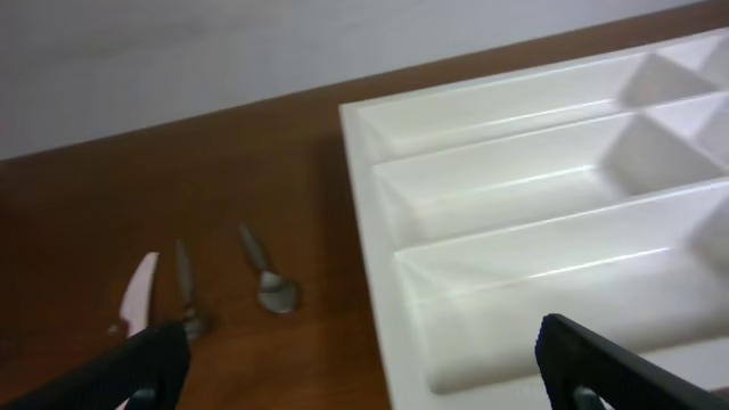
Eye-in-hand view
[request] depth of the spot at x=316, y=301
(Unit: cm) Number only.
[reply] 28.6
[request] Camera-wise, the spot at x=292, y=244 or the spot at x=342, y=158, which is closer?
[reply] spot at x=292, y=244
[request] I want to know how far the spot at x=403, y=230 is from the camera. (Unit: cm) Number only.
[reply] 32.2
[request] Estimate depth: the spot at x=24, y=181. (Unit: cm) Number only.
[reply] 51.5
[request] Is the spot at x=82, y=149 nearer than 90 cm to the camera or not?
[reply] yes
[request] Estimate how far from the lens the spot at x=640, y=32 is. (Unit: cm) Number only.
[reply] 55.8
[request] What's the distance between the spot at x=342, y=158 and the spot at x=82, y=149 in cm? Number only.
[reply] 43.6
